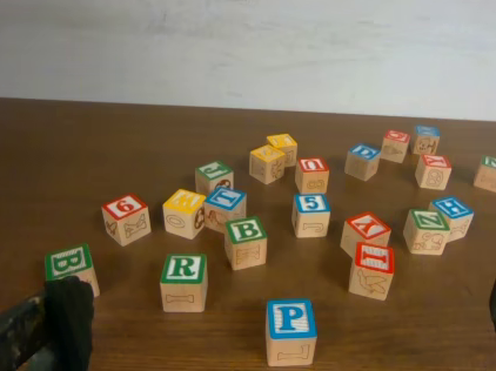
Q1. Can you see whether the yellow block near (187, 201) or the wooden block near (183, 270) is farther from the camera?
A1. Farther: the yellow block

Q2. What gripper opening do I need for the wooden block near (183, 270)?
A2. 3.3 centimeters, roughly.

